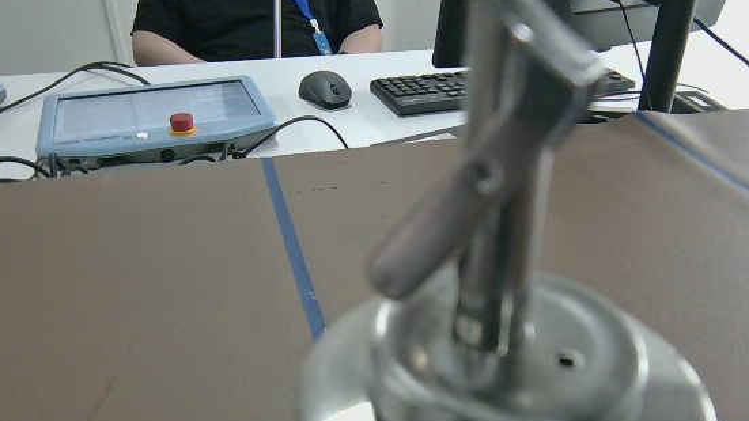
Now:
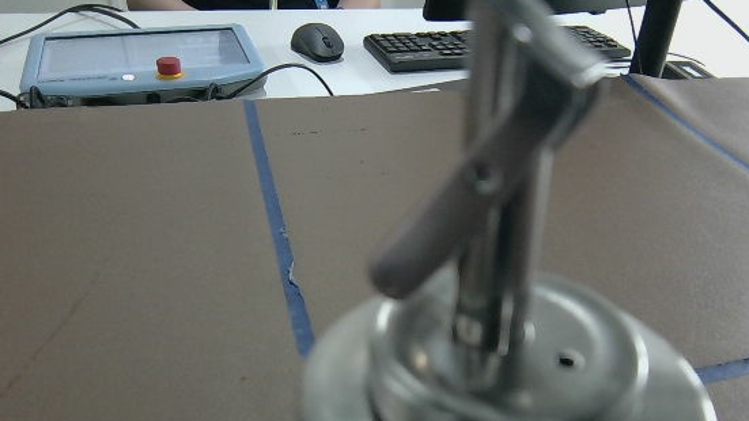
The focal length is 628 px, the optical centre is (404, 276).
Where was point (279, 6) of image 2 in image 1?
[283, 54]
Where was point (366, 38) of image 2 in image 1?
[372, 83]
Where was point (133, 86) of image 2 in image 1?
[148, 143]
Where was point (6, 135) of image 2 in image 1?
[29, 205]
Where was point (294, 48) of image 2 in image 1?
[302, 96]
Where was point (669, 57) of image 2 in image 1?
[677, 89]
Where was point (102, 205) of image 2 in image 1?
[129, 275]
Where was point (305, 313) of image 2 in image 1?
hidden
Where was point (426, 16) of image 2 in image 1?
[435, 64]
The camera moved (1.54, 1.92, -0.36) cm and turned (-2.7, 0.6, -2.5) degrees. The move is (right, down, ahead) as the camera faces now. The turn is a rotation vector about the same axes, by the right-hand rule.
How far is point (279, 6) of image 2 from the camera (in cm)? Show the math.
In image 1: (283, 54)
Lens distortion: small
Corrected for the turn = (283, 54) rotated by (2.7, -0.6, 2.5) degrees = (285, 14)
Disparity in y = 14 − 6 = 8 px, too small to triangulate
Depth by eye ≈ 149.9 cm
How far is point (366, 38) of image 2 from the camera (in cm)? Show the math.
In image 1: (372, 83)
Lens distortion: small
Corrected for the turn = (372, 83) rotated by (2.7, -0.6, 2.5) degrees = (374, 49)
Disparity in y = 49 − 38 = 11 px
Pixels from centre = 49 − 276 = -227 px
Depth = (focal length × move down − pixels from centre × move ahead) / disparity = (628 × 1.92 − (-227) × (-0.36)) / 11 = (1205.76 − 81.72) / 11 = 1124.04 / 11 = 102.2 cm
